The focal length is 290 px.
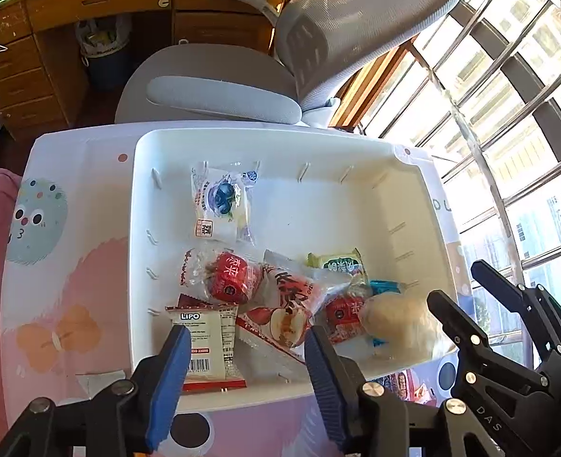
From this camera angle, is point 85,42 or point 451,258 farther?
point 85,42

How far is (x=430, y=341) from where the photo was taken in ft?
0.78

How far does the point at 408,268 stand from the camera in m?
0.34

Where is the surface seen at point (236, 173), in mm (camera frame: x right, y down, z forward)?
(-44, -57, 294)

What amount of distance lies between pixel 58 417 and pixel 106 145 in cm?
35.7

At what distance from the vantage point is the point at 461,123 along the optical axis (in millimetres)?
495

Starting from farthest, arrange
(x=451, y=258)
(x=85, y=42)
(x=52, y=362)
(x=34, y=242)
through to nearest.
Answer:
(x=85, y=42) → (x=451, y=258) → (x=34, y=242) → (x=52, y=362)

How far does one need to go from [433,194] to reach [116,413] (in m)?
0.50

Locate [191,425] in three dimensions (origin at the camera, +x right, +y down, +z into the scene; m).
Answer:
(-0.083, 0.193, 0.229)

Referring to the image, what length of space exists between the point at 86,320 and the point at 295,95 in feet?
2.28

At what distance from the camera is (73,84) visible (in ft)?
3.08

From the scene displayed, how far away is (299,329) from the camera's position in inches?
9.15

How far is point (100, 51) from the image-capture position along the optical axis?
3.019ft

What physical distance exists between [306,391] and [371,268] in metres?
0.19

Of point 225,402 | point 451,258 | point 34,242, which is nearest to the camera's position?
point 225,402

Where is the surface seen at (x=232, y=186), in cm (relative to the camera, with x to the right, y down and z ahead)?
(-4.8, -4.3, 29.0)

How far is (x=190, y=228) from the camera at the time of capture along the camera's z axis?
30.6 cm

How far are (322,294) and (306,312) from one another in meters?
0.03

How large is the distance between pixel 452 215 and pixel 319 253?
0.28 metres

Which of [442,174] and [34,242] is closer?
[34,242]

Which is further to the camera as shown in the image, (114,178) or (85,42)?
(85,42)

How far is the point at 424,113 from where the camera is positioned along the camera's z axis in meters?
0.62

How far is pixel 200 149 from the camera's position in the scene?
0.926 ft
